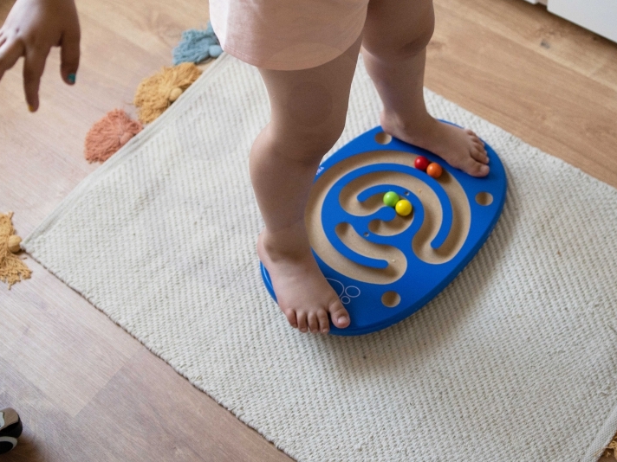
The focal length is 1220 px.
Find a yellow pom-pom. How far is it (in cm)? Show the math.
Pixel: (163, 90)
Opposite edges: (138, 112), (193, 64)
Span in pixels = sqrt((193 - 138)**2 + (112 - 64)**2) = 73 px
Physical span ~ 10.4 cm
Depth = focal length * physical span / span in pixels = 1220 * 10.4 / 73 = 173.8 cm
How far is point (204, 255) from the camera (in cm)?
157.7
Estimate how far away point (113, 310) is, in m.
1.543
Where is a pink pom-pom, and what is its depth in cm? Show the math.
Pixel: (109, 135)
Opposite edges: (85, 157), (131, 118)
Span in pixels = sqrt((131 - 85)**2 + (157 - 118)**2) = 60 px
Physical span ~ 8.4 cm
Depth = focal length * physical span / span in pixels = 1220 * 8.4 / 60 = 170.8 cm
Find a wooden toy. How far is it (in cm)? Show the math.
Pixel: (389, 238)
Opposite edges: (273, 297), (496, 157)
Span in pixels = sqrt((496 - 273)**2 + (297 - 157)**2) = 263 px
Physical span ~ 33.5 cm
Depth = focal length * physical span / span in pixels = 1220 * 33.5 / 263 = 155.4 cm
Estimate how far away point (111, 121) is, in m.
1.710
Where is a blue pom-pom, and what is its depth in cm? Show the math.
Pixel: (197, 47)
Opposite edges: (172, 57), (217, 38)
Span in pixels = sqrt((217 - 172)**2 + (57 - 38)**2) = 49 px
Physical span ~ 7.1 cm
Depth = focal length * physical span / span in pixels = 1220 * 7.1 / 49 = 176.8 cm
